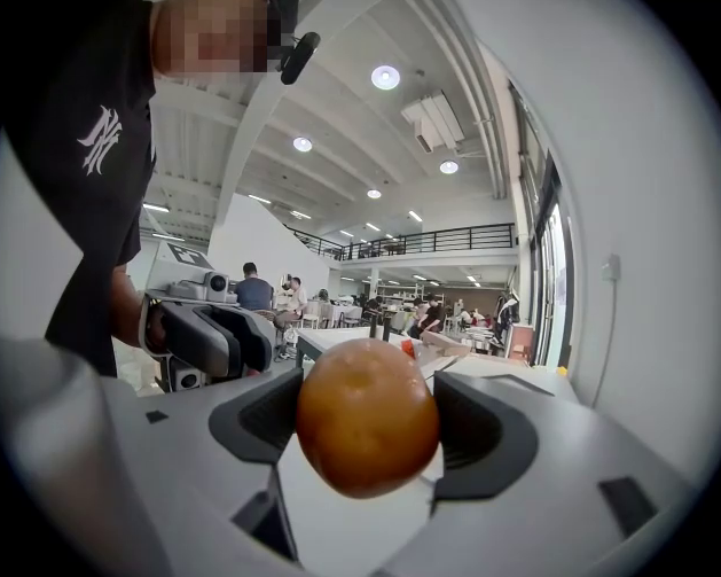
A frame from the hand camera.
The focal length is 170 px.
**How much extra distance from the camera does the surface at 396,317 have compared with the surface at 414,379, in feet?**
11.4

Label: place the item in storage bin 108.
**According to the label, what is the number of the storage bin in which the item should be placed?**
Bin 108

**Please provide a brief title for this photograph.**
Gripper View in a Busy Workspace

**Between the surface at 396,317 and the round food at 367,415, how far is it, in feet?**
11.8

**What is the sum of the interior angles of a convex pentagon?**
The interior angles of a convex pentagon sum to 540 degrees.

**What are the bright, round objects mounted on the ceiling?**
Ceiling lights

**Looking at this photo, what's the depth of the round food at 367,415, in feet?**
0.2

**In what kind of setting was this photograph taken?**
It was taken in a large, bright indoor workspace with high white ceilings and an upper level.

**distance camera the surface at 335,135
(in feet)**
13.2

